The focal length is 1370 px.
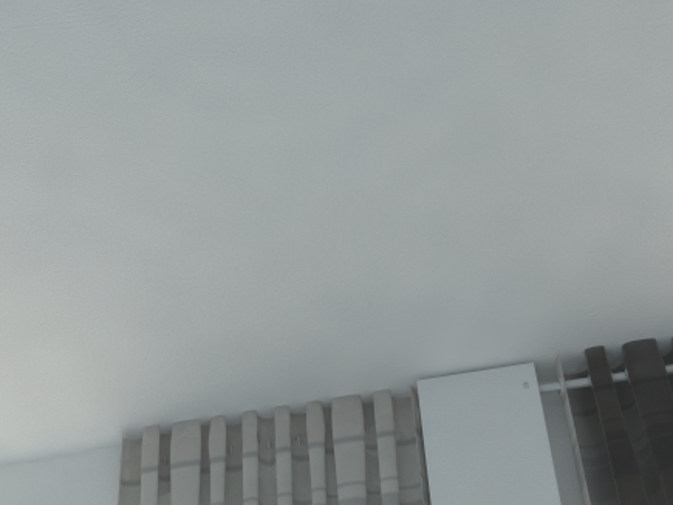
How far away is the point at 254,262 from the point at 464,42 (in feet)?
3.07

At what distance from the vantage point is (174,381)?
4.33 m

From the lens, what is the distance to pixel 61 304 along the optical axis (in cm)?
406

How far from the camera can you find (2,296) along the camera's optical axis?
402 centimetres

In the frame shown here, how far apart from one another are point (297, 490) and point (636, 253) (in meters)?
1.27

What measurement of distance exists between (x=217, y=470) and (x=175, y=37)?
59.5 inches

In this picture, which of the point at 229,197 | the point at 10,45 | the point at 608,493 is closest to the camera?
the point at 10,45

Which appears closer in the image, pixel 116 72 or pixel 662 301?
pixel 116 72

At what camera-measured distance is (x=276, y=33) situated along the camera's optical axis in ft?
11.2

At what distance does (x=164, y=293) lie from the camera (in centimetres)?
404

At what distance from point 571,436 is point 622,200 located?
0.75m

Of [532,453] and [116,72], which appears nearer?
[116,72]

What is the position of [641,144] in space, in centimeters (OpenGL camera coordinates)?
(82, 29, -373)

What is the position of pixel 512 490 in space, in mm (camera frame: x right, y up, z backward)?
(519, -699, -4012)

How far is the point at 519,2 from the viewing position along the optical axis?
339 cm

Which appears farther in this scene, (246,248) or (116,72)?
(246,248)

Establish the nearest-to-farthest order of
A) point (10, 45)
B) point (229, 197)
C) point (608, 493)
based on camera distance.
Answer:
1. point (10, 45)
2. point (229, 197)
3. point (608, 493)

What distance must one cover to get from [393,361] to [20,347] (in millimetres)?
1156

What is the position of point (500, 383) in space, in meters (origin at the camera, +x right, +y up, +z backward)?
(0.51, -0.41, -4.30)

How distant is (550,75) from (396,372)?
3.98 ft

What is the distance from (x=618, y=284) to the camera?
13.5ft

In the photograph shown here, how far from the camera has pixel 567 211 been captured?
12.8 ft

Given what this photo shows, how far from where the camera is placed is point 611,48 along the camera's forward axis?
11.5ft
